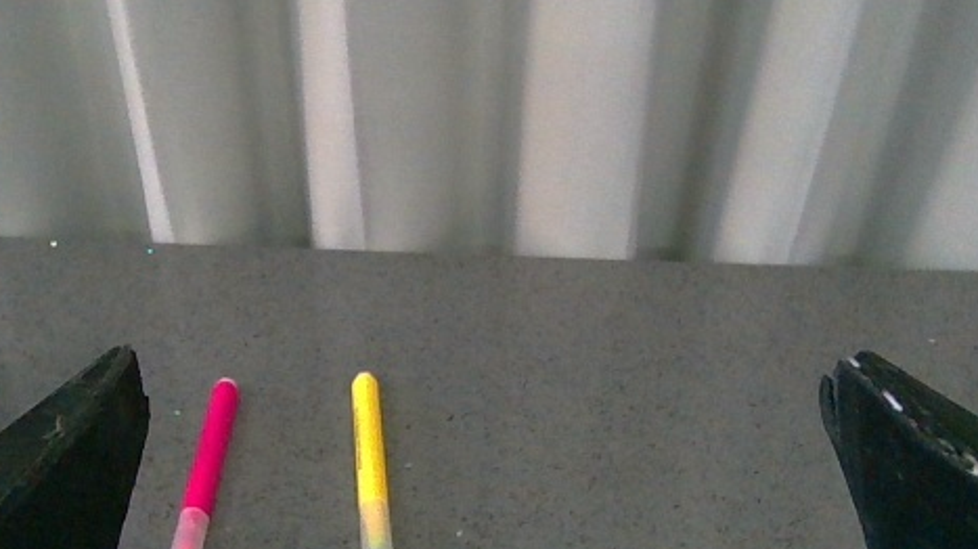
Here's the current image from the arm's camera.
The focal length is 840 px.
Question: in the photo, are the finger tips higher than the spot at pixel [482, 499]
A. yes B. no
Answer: A

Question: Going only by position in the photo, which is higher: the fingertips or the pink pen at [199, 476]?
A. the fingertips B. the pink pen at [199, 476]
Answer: A

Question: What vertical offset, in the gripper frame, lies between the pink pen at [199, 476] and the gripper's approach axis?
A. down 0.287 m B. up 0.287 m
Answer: A

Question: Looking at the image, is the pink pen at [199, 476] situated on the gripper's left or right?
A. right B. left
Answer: B

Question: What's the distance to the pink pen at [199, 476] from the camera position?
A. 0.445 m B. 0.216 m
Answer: A

